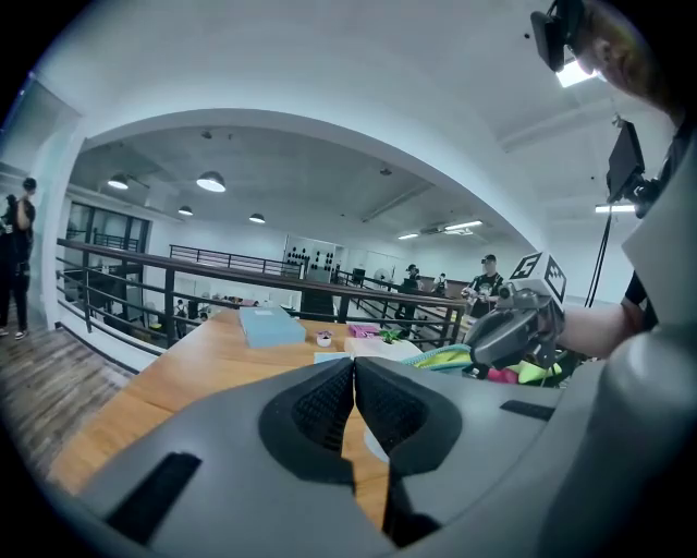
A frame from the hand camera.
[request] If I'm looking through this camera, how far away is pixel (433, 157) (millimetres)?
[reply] 1186 millimetres
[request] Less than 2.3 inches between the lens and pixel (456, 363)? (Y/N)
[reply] N
